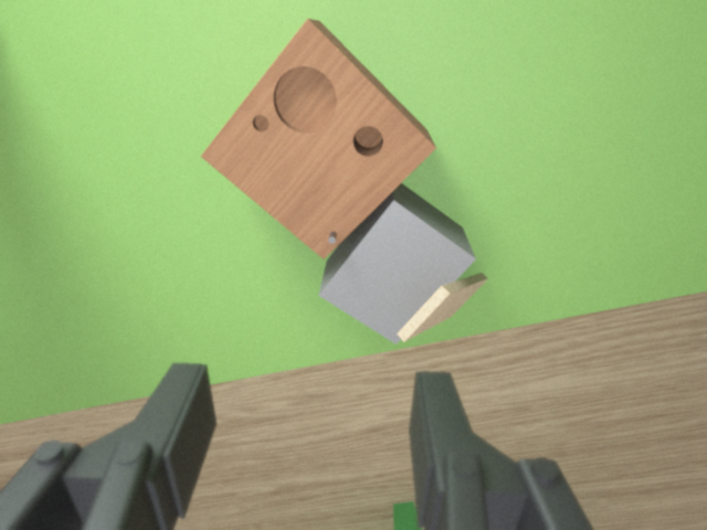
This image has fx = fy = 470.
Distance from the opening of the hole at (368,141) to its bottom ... 3.2 centimeters
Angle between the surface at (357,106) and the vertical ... 90 deg
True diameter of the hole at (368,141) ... 2.3 centimeters
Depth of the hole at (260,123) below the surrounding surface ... 0.8 centimeters
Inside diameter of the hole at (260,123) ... 1.3 centimeters
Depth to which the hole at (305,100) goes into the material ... 0.9 centimeters
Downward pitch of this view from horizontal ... 64 deg
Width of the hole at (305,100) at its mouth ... 4.7 centimeters
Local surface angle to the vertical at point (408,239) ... 90 deg
